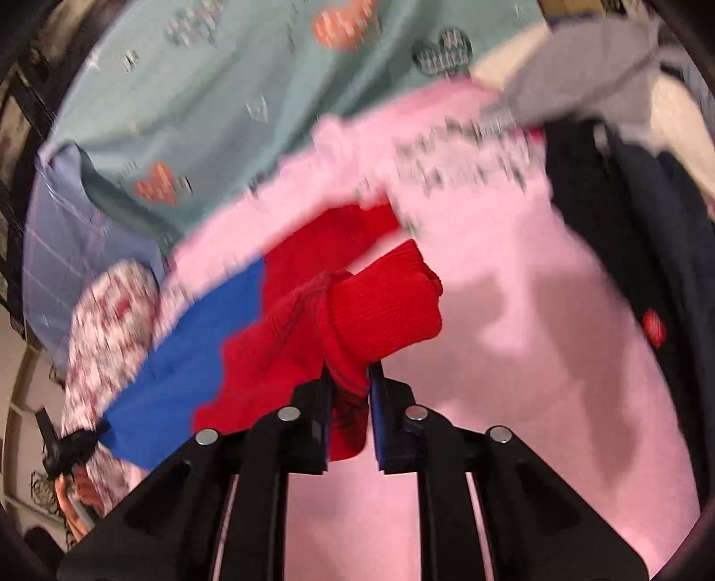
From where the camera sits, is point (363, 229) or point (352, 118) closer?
point (363, 229)

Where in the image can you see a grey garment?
(577,76)

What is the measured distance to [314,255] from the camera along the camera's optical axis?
0.361 meters

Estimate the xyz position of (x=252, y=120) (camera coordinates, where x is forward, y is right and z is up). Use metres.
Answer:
(0.476, -0.218, 0.364)

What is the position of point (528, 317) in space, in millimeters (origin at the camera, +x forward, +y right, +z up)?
(191, 142, -21)

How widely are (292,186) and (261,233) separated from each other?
4.34 inches

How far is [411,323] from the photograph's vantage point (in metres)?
0.099

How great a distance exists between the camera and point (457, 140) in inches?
13.39

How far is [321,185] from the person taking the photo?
1.410 feet

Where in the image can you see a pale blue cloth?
[67, 250]

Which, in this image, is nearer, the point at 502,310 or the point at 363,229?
the point at 502,310

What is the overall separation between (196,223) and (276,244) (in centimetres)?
44.4

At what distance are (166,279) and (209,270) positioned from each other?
9.72 inches

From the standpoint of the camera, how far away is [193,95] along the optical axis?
395 millimetres

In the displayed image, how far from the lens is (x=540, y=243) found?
0.216m

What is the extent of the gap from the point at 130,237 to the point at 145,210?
3.60 inches

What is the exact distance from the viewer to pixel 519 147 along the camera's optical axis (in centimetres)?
28.2

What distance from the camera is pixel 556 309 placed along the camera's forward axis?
0.590 ft

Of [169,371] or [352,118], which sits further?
[352,118]
